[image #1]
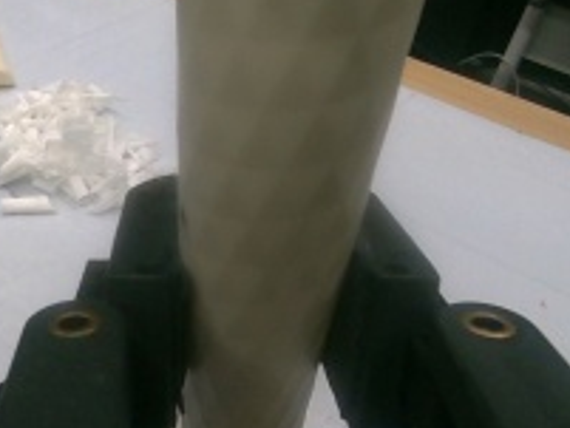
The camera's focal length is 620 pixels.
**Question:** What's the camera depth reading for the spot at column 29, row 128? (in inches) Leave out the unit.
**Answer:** 14.0

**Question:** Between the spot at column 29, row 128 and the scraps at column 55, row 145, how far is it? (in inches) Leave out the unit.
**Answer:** 1.0

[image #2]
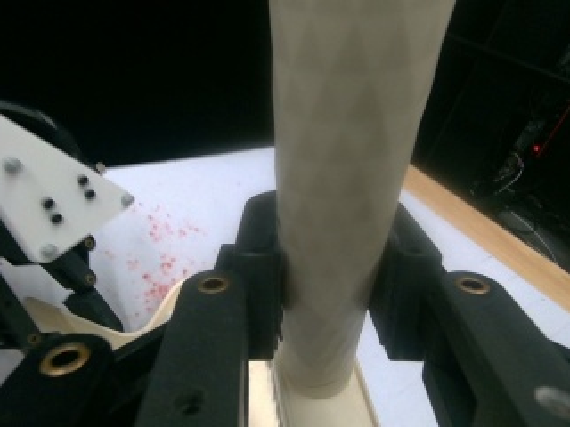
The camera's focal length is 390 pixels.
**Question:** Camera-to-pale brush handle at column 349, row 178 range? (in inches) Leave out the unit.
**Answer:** 2.6

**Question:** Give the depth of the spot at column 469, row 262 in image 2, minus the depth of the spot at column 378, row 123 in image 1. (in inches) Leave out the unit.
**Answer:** 12.8

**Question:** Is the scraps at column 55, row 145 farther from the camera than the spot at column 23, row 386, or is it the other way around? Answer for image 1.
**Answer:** scraps at column 55, row 145

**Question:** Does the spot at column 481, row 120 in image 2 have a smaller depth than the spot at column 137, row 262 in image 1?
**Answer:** no

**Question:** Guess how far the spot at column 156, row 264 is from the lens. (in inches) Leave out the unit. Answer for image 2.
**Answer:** 12.6

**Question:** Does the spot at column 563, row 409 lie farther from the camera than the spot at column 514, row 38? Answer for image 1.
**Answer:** no

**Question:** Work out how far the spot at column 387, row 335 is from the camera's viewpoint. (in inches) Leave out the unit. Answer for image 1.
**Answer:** 3.2

